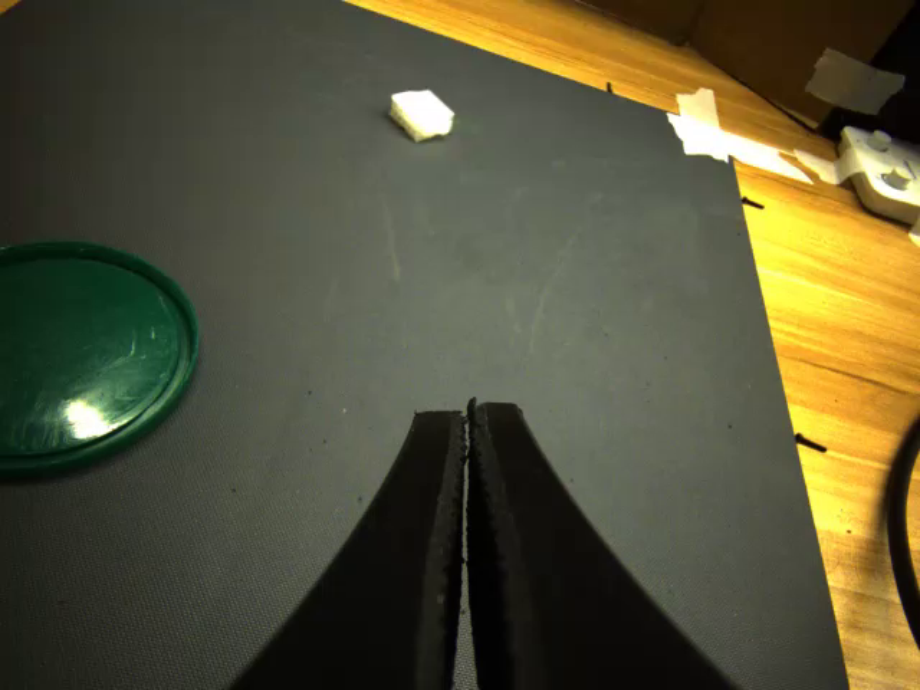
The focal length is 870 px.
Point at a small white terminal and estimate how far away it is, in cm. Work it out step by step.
Pixel: (420, 114)
Edge pixels: (399, 92), (443, 136)
Apparent size = √((443 − 399)² + (136 − 92)²) = 62 px
Real size ≈ 2.8 cm
Depth = focal length × real size ÷ apparent size = 870 × 2.8 ÷ 62 = 39.3 cm
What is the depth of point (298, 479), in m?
0.260
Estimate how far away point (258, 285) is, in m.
0.302
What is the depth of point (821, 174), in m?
0.478
